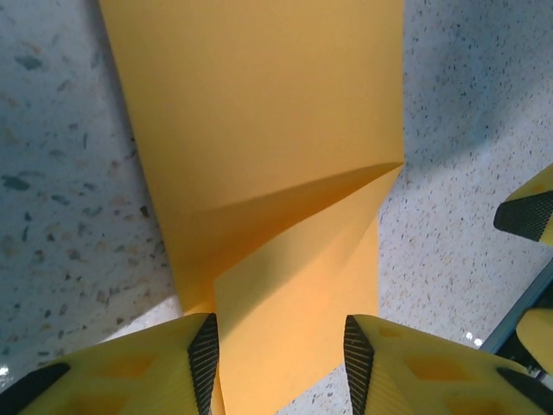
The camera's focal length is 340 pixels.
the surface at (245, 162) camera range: 4.2 inches
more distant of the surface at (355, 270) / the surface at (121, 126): the surface at (355, 270)
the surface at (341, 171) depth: 5.3 inches
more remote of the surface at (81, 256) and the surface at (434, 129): the surface at (434, 129)
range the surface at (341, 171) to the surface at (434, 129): 2.6 inches
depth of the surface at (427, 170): 6.8 inches
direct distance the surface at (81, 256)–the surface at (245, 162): 2.1 inches
